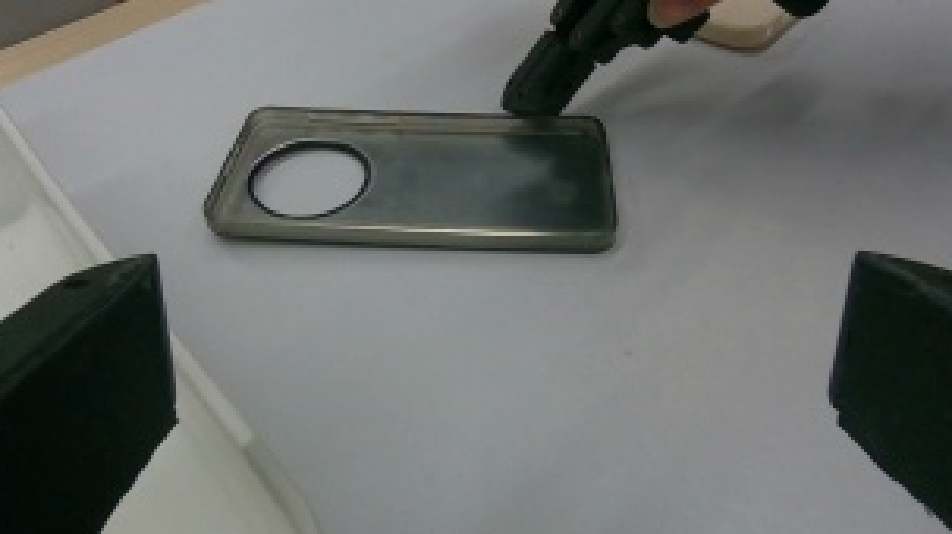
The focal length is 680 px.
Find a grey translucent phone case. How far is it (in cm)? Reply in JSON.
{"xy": [482, 183], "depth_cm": 29.5}
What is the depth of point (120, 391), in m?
0.077
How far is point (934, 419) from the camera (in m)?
0.075
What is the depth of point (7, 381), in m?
0.060
